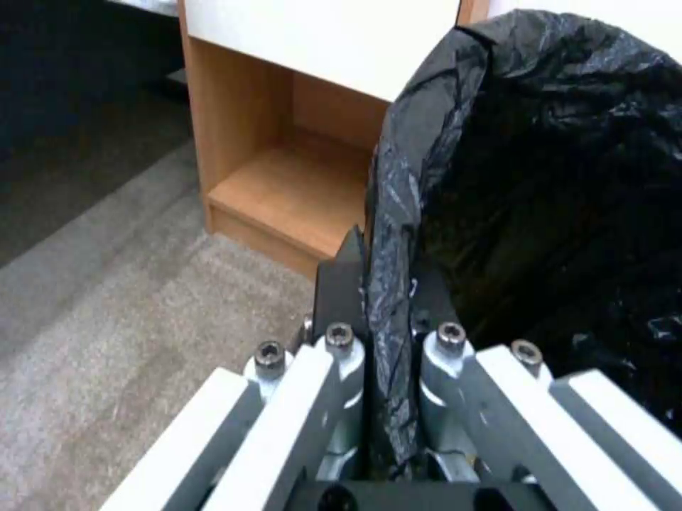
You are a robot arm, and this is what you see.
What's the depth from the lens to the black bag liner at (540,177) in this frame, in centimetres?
Roughly 19 centimetres.
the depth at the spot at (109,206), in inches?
Maybe 27 inches.
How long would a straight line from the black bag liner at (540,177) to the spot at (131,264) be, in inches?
About 25 inches apart.
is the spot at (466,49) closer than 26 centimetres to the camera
Yes.
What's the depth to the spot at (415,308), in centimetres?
Approximately 11 centimetres.
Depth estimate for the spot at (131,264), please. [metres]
That's 0.59 metres.
